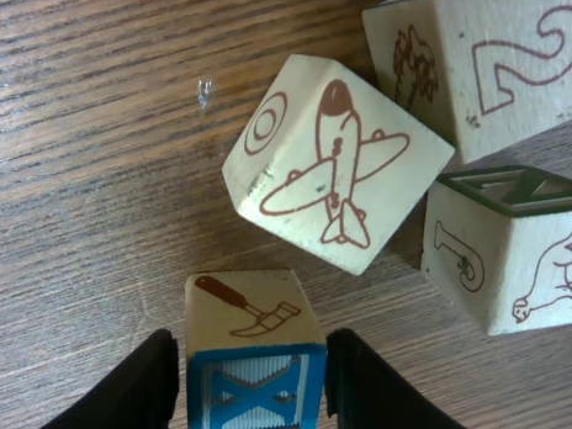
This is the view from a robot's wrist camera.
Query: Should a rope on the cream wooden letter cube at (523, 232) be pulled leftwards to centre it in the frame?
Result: Yes.
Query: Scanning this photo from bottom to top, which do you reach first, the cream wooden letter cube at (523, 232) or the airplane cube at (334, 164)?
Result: The cream wooden letter cube.
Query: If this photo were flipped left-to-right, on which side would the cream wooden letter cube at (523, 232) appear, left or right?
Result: Left.
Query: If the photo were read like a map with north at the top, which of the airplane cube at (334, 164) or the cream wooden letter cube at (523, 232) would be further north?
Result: The airplane cube.
